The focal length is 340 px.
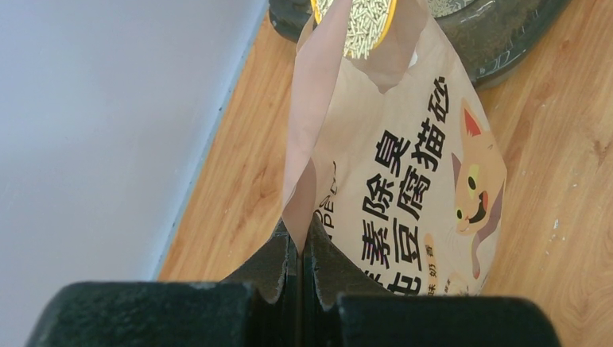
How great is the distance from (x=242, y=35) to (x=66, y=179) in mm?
371

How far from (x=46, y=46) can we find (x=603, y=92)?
0.606 metres

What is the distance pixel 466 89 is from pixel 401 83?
0.070 meters

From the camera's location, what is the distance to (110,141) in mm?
508

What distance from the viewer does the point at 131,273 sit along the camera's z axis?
59.9cm

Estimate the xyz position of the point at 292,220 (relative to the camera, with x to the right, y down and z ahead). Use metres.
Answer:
(-0.004, 0.015, 0.110)

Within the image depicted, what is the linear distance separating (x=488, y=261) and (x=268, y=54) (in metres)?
0.452

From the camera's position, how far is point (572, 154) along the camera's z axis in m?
0.314

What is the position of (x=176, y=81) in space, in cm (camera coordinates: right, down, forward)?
(-21.1, -15.0, 55.6)

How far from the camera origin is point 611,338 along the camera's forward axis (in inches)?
10.71

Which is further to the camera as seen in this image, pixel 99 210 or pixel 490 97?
pixel 99 210

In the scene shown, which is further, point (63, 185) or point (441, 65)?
point (63, 185)

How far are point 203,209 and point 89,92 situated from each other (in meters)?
0.237

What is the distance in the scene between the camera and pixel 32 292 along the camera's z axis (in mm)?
488

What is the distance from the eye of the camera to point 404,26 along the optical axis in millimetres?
188

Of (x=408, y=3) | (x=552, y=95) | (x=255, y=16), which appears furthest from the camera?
(x=255, y=16)

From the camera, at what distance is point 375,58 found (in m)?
0.177

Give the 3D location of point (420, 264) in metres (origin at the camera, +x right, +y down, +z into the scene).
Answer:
(0.067, 0.054, 0.201)

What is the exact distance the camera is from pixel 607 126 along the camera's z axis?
30.4 centimetres

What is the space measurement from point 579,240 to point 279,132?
0.373 meters

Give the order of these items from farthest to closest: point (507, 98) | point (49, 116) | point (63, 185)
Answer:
point (63, 185)
point (49, 116)
point (507, 98)

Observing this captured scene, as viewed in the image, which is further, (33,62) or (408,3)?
(33,62)

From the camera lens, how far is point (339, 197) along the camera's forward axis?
153 millimetres
